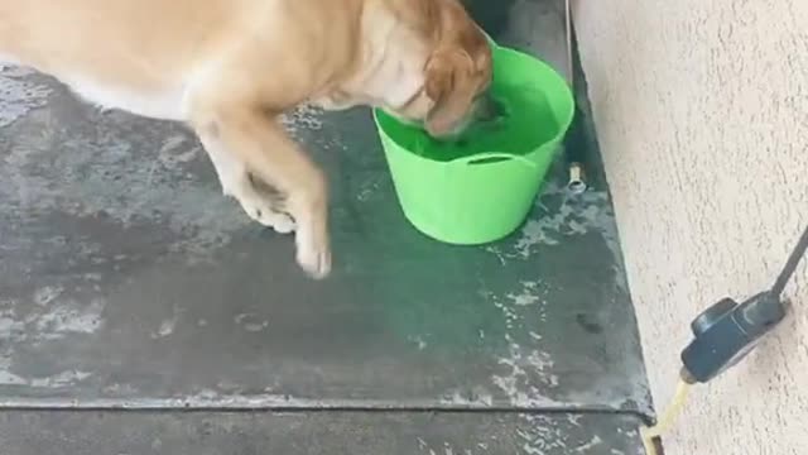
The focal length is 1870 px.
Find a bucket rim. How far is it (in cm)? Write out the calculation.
Location: (511, 51)
Endpoints: (388, 139), (572, 91)
Size in the image = √((572 - 388)² + (139 - 91)²) = 190 px
True size ≈ 35.7 cm
Distance from the camera = focal length · true size / size in the image = 1870 · 35.7 / 190 = 351.4 cm
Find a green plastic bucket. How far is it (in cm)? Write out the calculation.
Location: (485, 159)
Endpoints: (412, 223), (566, 84)
Size in the image = √((566 - 412)² + (223 - 84)²) = 207 px
True size ≈ 39.3 cm
Distance from the camera = focal length · true size / size in the image = 1870 · 39.3 / 207 = 355.0 cm
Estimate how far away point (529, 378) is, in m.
3.34
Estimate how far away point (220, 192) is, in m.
3.69
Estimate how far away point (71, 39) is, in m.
3.24
